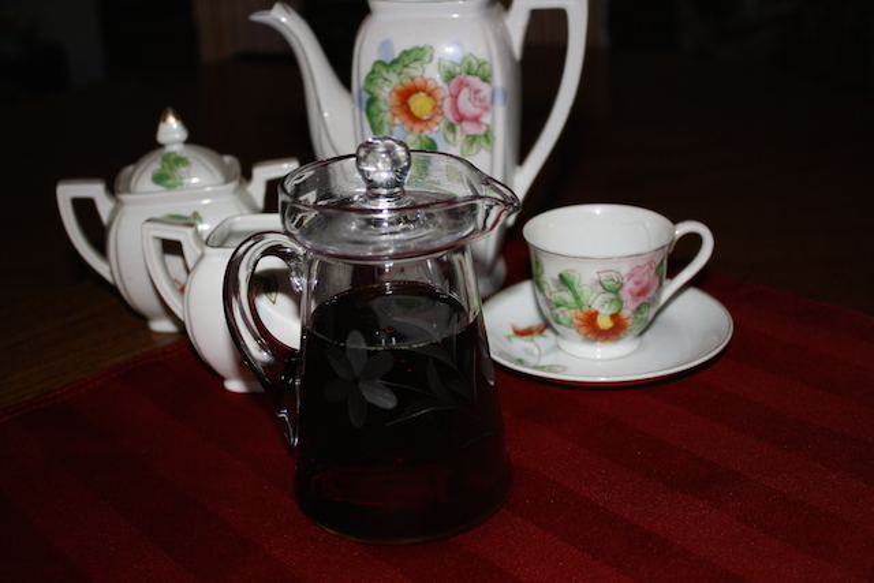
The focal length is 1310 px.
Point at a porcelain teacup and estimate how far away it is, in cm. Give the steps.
Position in the image: (607, 273)
Endpoints: (538, 306), (703, 224)
Span in pixels = √((703 − 538)² + (306 − 224)²) = 184 px
True span ≈ 10.2 cm
Depth = focal length × true span ÷ span in pixels = 1310 × 10.2 ÷ 184 = 72.6 cm
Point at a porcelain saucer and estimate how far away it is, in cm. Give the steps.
Position in the image: (650, 362)
Endpoints: (489, 340), (729, 337)
Span in pixels = √((729 − 489)² + (340 − 337)²) = 240 px
True span ≈ 13.6 cm
Depth = focal length × true span ÷ span in pixels = 1310 × 13.6 ÷ 240 = 74.2 cm
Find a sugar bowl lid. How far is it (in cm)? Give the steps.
Position in the image: (178, 163)
Endpoints: (134, 164), (227, 161)
Span in pixels = √((227 − 134)² + (164 − 161)²) = 93 px
True span ≈ 5.4 cm
Depth = focal length × true span ÷ span in pixels = 1310 × 5.4 ÷ 93 = 76.1 cm
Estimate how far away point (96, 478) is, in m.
0.646
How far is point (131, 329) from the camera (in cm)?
79.8
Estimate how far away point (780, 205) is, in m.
0.926
